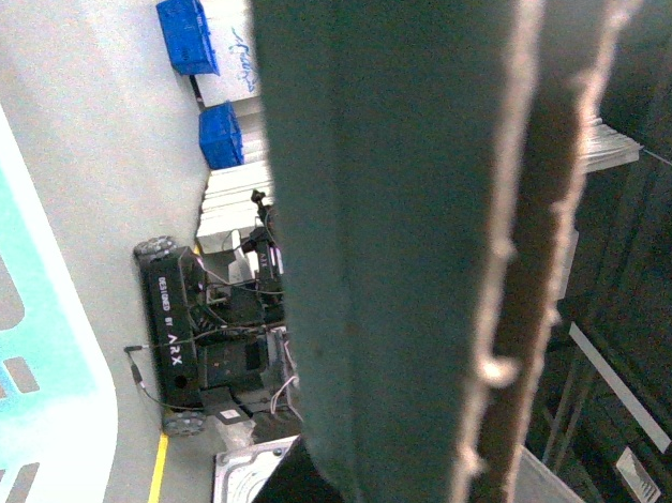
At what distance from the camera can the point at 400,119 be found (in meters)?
0.055

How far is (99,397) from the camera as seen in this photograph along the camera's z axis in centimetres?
23.2

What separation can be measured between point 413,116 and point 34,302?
0.767ft

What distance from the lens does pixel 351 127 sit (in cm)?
5.8

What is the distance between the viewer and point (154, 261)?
1.342 meters

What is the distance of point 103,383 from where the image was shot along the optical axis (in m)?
0.236

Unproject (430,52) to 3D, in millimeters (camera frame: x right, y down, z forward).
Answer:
(12, -24, 52)

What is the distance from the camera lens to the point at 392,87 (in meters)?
0.054

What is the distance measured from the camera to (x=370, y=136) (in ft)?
0.187

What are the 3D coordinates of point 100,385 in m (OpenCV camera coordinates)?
(-0.130, 0.074, 0.234)

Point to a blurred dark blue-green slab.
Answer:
(379, 206)

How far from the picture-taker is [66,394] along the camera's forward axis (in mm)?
231
